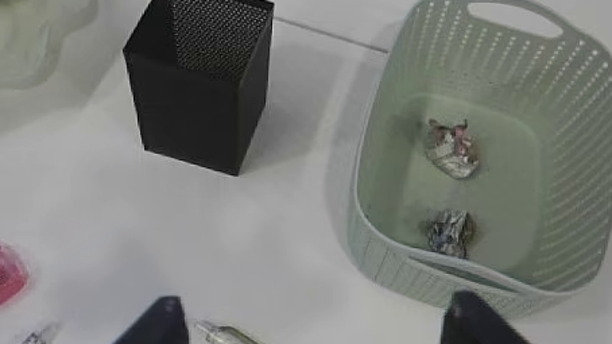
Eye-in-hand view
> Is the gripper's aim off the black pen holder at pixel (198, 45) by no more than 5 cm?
no
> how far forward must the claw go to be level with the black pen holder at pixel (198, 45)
around 37.2 cm
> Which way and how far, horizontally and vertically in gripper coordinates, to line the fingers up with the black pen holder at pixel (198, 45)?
left: 7.4 cm, then down: 3.9 cm
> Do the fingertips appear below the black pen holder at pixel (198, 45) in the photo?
yes
